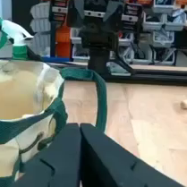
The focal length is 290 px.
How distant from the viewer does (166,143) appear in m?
0.493

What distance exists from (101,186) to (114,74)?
71.0cm

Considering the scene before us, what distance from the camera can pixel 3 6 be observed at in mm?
5035

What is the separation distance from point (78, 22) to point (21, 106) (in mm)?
237

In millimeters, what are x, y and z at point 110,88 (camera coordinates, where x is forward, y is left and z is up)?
(728, -39, 12)

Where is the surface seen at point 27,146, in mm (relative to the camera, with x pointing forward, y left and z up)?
(236, 56, -44)

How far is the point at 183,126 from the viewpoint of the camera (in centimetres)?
55.8

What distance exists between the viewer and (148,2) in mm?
2445

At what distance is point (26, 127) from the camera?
9.01 inches

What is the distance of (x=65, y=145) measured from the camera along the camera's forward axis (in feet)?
0.272

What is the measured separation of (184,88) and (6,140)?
2.018ft

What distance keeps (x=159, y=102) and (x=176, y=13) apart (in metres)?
1.991

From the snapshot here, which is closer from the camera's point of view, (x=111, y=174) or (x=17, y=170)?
(x=111, y=174)

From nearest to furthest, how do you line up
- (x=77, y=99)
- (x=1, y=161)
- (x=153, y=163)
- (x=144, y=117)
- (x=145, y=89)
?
(x=1, y=161) < (x=153, y=163) < (x=144, y=117) < (x=77, y=99) < (x=145, y=89)

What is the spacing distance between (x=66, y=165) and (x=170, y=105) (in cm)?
60.5

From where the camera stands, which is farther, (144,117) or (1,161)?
(144,117)

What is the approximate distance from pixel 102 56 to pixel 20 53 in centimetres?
22.3

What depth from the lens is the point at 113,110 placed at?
23.87 inches

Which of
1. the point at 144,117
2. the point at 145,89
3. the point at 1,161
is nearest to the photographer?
the point at 1,161

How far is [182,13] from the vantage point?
8.111ft

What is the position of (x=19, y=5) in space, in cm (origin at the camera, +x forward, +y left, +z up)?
(447.7, 120.5, 142.0)

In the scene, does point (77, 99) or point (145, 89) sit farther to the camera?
point (145, 89)

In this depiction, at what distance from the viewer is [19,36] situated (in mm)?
631
